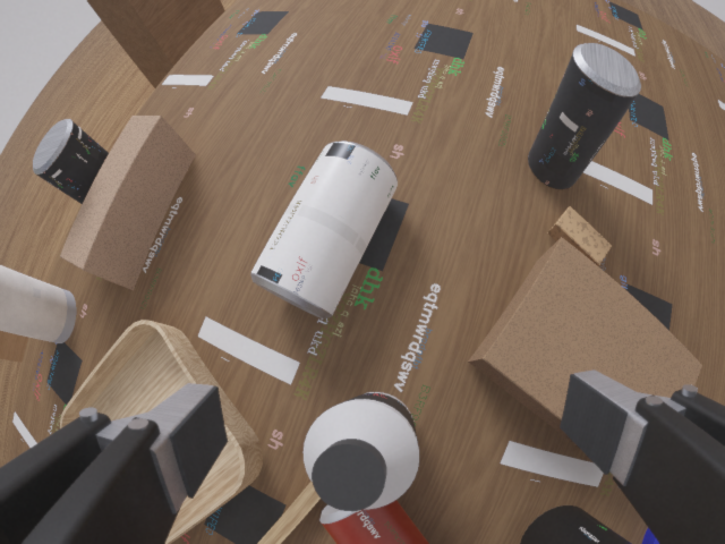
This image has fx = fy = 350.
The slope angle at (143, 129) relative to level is 1°.
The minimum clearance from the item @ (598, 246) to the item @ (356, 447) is 7.3in.
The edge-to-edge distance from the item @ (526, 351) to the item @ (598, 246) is 0.9in.
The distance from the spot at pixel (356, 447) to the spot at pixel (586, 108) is 9.5in.
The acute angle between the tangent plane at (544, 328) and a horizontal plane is 0°.
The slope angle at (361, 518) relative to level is 16°.
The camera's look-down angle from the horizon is 72°.
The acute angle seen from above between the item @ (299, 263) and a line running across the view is 64°.
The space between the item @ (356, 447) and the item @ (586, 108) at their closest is 8.8in.
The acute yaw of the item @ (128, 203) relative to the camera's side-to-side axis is 72°.
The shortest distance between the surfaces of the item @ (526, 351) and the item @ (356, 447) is 2.2in.
